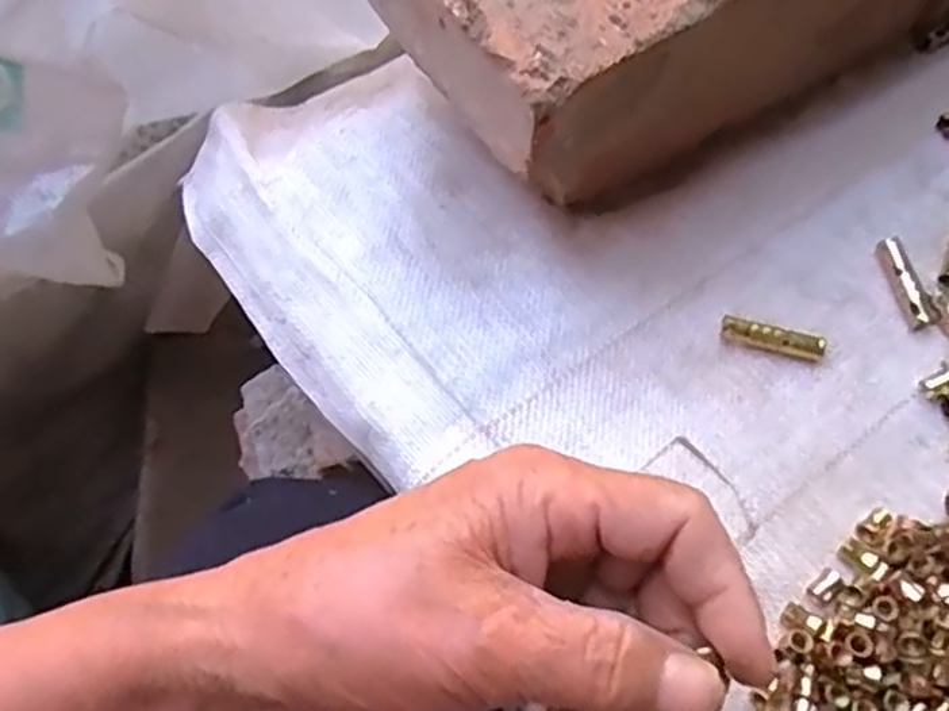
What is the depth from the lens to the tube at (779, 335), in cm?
32.9
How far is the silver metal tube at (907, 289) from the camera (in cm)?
34.0
